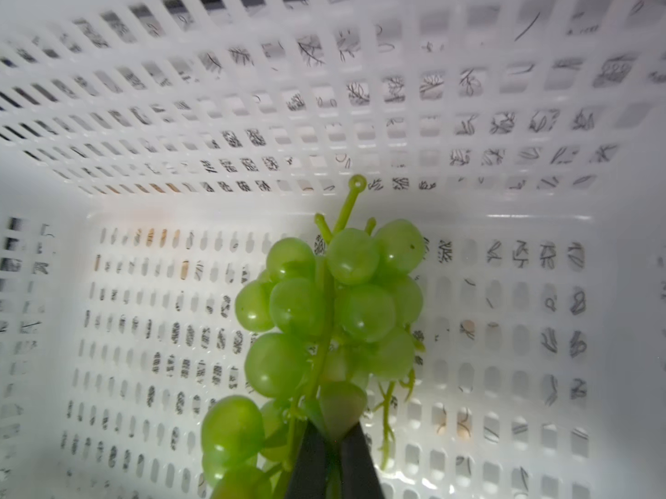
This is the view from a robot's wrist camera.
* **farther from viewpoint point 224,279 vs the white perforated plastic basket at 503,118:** Point 224,279
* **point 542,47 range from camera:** 7.3 centimetres
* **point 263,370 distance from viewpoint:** 9.0 centimetres
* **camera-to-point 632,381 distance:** 10.7 centimetres
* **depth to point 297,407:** 9.0 centimetres
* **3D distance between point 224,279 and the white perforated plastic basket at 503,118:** 13.7 centimetres
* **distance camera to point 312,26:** 7.5 centimetres
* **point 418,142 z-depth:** 10.7 centimetres
